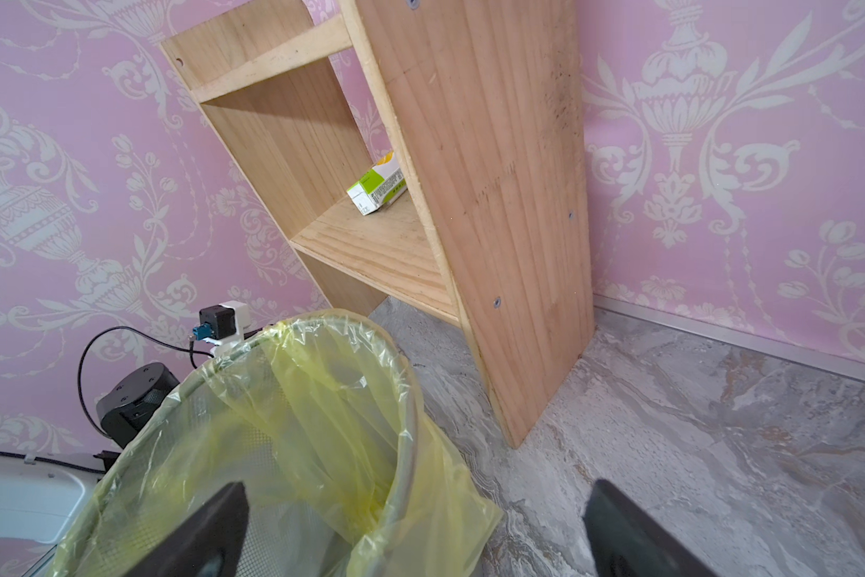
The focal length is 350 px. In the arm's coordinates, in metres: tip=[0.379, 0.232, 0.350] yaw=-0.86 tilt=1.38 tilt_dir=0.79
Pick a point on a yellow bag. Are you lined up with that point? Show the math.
Yellow bag: pixel (300, 417)
Where the gripper would land if lowered straight down: below the picture
Error right in the picture ≈ -0.164 m
Error up in the picture ≈ 0.154 m
Picture right, in the arm's axes = (cos(yaw), sin(yaw)) = (cos(-0.86), sin(-0.86)) = (0.652, -0.758)
Picture up, in the arm's axes = (-sin(yaw), cos(yaw)) = (0.758, 0.652)
Move = error right × picture right + error up × picture up = -0.164 × (0.652, -0.758) + 0.154 × (0.758, 0.652) = (0.010, 0.225) m
Goal = tip + move = (0.379, 0.232) + (0.010, 0.225) = (0.389, 0.457) m
Length of the move = √(0.010² + 0.225²) = 0.225 m
Lined up (within 0.02 m)? 0.225 ≥ 0.02, so no
